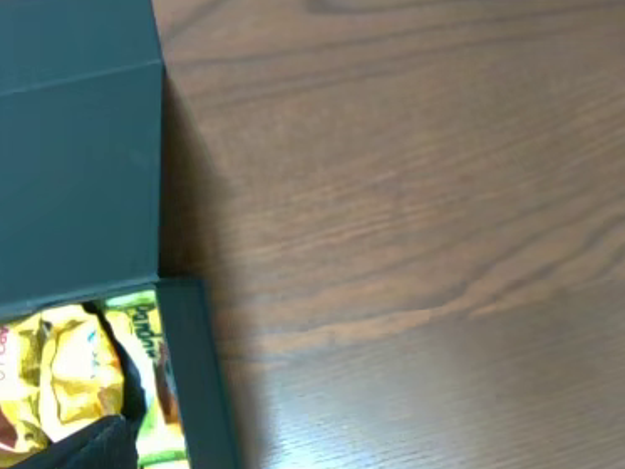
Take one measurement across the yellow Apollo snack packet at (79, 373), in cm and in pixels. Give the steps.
Actual size ≈ 5.4 cm
Opposite edges: (41, 373), (123, 373)
Size in pixels = 123 - 41 = 82 px
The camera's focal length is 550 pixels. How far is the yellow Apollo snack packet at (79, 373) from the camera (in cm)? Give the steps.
Distance from the camera = focal length * actual size / size in pixels = 550 * 5.4 / 82 = 36.2 cm
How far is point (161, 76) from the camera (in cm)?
40.2
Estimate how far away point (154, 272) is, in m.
0.32
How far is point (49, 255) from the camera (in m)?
0.33
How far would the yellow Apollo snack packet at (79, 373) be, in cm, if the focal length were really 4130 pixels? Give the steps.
Distance from the camera = focal length * actual size / size in pixels = 4130 * 5.4 / 82 = 272.0 cm
